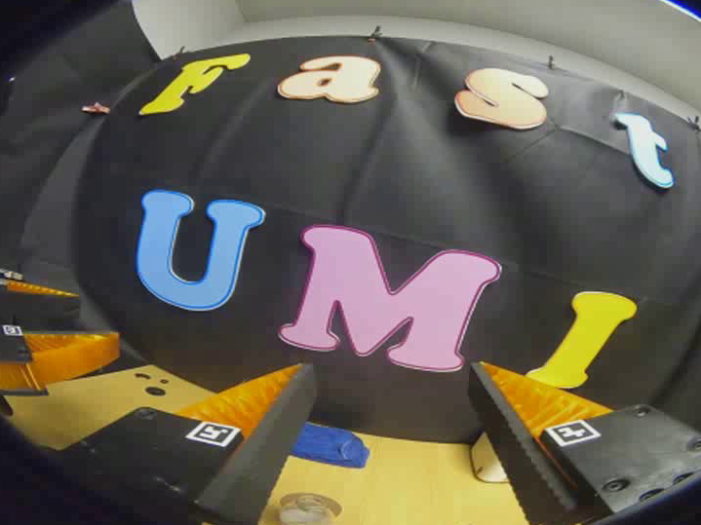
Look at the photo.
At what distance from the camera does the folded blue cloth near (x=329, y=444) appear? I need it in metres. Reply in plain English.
The folded blue cloth near (x=329, y=444) has a depth from the camera of 0.669 m.

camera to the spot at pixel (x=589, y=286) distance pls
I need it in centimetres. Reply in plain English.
From the lens, the spot at pixel (x=589, y=286) is about 57.2 cm away.

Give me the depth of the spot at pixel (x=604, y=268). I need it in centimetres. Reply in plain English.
The spot at pixel (x=604, y=268) lies at roughly 56.2 cm from the camera.

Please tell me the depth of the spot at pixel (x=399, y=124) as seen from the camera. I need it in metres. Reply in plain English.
Measured from the camera, the spot at pixel (x=399, y=124) is 0.616 m away.

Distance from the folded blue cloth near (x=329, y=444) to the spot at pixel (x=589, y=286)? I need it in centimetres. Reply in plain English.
In the real scene, the spot at pixel (x=589, y=286) and the folded blue cloth near (x=329, y=444) are separated by 78.2 cm, point to point.

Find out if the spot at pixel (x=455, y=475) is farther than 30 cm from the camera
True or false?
true

